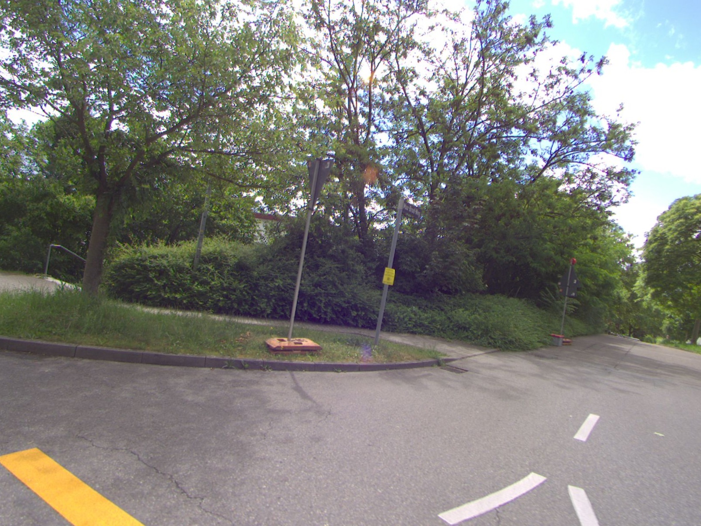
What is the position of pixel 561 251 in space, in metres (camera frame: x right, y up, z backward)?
(8.38, 0.43, -17.15)

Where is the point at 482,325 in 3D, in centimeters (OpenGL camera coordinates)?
(374, -171, -1220)

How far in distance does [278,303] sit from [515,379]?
5.95 metres

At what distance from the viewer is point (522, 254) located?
16.3 meters

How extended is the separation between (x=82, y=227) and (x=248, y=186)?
8633 mm

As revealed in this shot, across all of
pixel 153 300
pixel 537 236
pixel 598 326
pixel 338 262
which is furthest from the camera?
pixel 598 326

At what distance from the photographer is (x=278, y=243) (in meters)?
12.7

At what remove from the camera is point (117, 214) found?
22.2 feet

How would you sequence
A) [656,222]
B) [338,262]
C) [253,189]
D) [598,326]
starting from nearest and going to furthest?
[253,189] < [338,262] < [598,326] < [656,222]

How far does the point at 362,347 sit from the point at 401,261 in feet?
19.6

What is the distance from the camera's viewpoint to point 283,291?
11463 millimetres

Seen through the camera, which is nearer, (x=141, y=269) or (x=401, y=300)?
(x=141, y=269)

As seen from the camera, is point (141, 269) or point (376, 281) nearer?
point (141, 269)

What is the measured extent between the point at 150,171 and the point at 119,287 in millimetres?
4354

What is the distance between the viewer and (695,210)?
2904 centimetres

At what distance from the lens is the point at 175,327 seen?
266 inches

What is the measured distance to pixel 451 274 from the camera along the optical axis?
1257 centimetres

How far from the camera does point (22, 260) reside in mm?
13538

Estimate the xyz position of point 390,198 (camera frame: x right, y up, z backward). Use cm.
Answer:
(123, 191, -1343)

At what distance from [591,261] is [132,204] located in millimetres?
18288

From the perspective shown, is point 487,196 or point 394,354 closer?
point 394,354

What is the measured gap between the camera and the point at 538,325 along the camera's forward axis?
46.7 ft

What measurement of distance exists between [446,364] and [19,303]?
725cm
